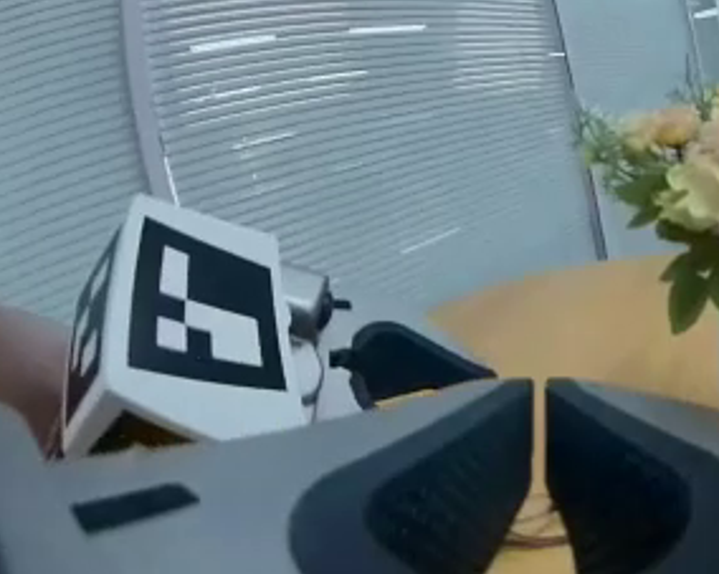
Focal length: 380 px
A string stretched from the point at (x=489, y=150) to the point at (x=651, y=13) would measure one hundred fourteen centimetres.
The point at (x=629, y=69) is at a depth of one hundred centimetres.
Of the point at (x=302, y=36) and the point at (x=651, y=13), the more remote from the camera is the point at (x=651, y=13).
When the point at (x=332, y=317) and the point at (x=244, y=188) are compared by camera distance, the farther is the point at (x=244, y=188).
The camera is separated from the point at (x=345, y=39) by seventy-three centimetres.
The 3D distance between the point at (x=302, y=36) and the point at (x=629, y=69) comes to one hundred seventeen centimetres.
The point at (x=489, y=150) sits eighty-nine centimetres from the camera.
